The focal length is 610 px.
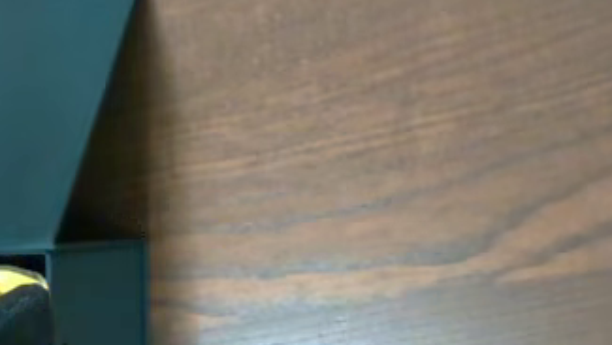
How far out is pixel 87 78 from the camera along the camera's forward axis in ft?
1.099

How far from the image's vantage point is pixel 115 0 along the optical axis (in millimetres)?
364

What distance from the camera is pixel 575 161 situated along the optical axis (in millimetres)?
298

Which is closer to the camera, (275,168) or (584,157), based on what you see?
(584,157)

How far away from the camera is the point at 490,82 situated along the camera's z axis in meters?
0.311

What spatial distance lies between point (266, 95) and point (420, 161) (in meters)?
0.095

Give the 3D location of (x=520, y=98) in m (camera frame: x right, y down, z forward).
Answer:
(0.111, -0.038, 0.307)

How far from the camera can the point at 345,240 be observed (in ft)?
1.083

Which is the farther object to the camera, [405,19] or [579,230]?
[405,19]

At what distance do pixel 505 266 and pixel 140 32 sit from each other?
0.250m

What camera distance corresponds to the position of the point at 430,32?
322 millimetres

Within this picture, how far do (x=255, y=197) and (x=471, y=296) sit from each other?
0.127m

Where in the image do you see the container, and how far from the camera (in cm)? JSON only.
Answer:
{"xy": [10, 53], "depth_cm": 36.6}

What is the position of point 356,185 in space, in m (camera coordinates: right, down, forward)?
(0.028, 0.007, 0.330)

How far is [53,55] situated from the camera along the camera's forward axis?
0.354m

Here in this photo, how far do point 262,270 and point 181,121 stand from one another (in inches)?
3.87

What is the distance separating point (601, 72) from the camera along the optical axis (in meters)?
0.295

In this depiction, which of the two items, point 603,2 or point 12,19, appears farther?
point 12,19
